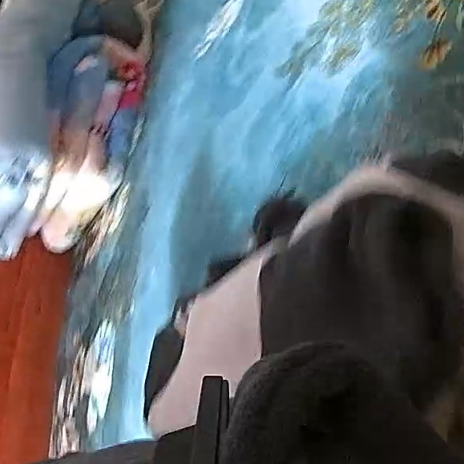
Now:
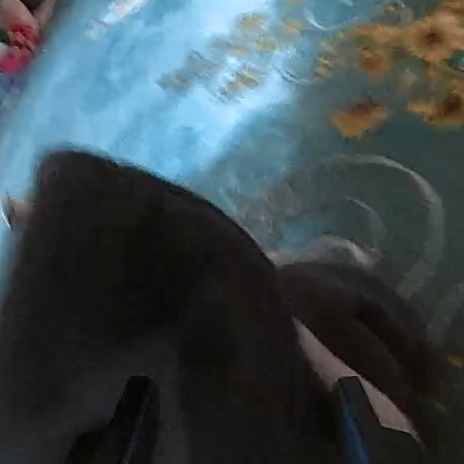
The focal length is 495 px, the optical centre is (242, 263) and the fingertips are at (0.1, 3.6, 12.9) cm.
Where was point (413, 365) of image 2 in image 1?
out of view
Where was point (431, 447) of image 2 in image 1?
out of view
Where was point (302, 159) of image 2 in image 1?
[401, 97]
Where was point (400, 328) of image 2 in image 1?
out of view
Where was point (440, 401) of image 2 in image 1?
out of view
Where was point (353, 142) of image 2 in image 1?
[433, 73]
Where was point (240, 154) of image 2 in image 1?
[355, 108]
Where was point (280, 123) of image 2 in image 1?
[379, 76]
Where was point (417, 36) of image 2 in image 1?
out of view
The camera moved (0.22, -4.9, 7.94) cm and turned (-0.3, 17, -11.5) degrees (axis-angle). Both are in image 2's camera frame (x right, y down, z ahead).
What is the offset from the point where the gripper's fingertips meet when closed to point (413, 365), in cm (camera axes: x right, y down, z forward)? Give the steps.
In image 1: out of view, so can't triangulate
Estimated depth ≈ 18.0 cm
Right of the camera ≈ 6.6 cm
Down from the camera ≈ 3.9 cm
Offset = (right, down, depth) − fingertips = (6.6, 3.9, 18.0) − (0.1, 3.6, 12.9) = (6.5, 0.3, 5.1) cm
If I closed now, would that point be between the fingertips? no
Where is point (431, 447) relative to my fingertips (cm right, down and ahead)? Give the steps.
In image 1: out of view, so can't triangulate
Estimated depth ≈ 16.4 cm
Right of the camera ≈ 7.0 cm
Down from the camera ≈ 6.8 cm
Offset = (right, down, depth) − fingertips = (7.0, 6.8, 16.4) − (0.1, 3.6, 12.9) = (6.9, 3.2, 3.5) cm
If I closed now, would that point be between the fingertips? no
